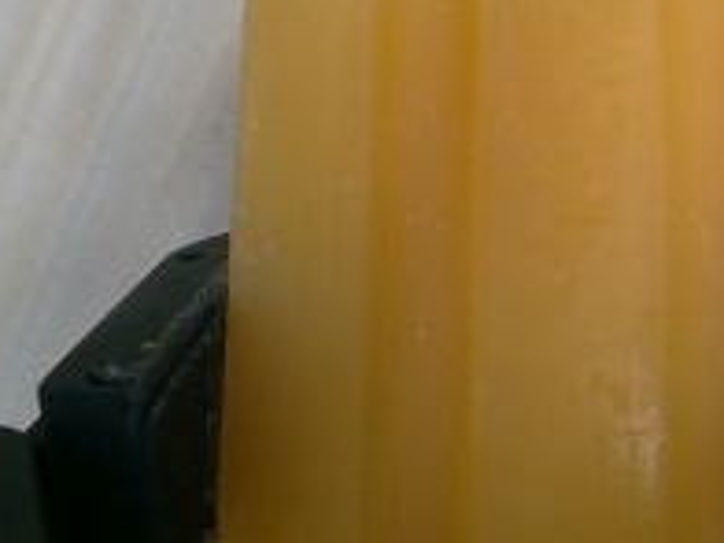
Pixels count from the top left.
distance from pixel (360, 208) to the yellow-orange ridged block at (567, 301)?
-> 1 inch
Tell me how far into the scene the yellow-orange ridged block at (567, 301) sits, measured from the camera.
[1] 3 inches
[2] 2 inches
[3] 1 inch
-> [1] 3 inches
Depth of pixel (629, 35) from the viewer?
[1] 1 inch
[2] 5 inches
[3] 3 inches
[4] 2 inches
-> [3] 3 inches
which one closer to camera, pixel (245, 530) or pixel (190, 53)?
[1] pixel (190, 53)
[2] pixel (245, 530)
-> [2] pixel (245, 530)
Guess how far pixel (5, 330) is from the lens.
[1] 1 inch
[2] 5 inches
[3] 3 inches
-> [2] 5 inches
